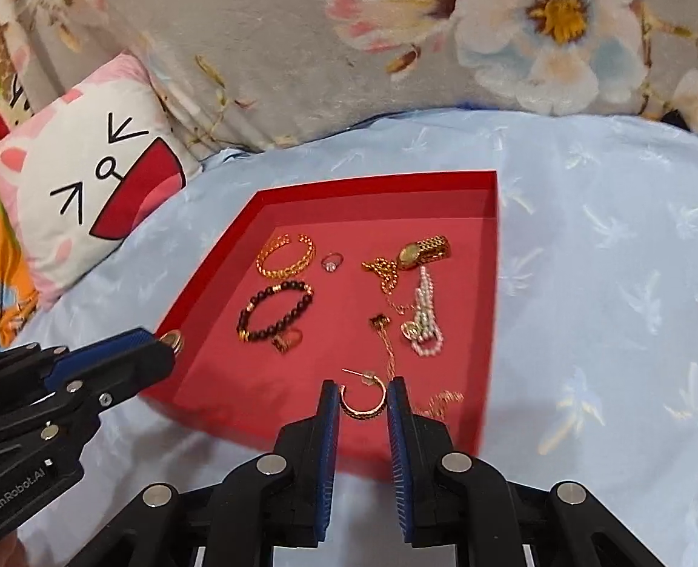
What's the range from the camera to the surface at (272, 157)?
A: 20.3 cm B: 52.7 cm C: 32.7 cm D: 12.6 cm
B
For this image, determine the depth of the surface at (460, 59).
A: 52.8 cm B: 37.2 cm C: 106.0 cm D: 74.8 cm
B
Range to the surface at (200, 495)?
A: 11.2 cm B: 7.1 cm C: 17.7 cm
B
